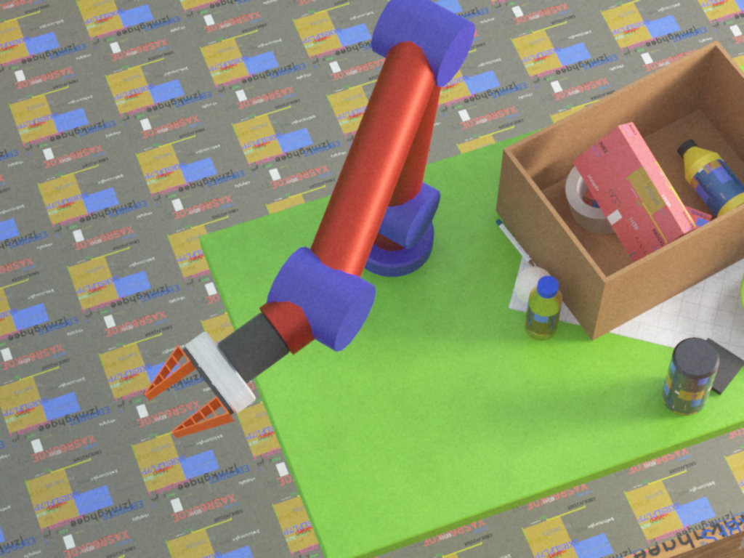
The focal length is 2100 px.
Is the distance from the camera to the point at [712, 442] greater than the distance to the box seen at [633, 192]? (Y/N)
Y

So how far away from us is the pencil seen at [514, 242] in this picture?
roughly 3.14 metres

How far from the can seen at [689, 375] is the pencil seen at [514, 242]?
roughly 0.38 metres

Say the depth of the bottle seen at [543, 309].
roughly 2.99 metres

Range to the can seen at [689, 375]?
roughly 2.91 metres

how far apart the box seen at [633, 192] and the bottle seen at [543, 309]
roughly 0.21 metres

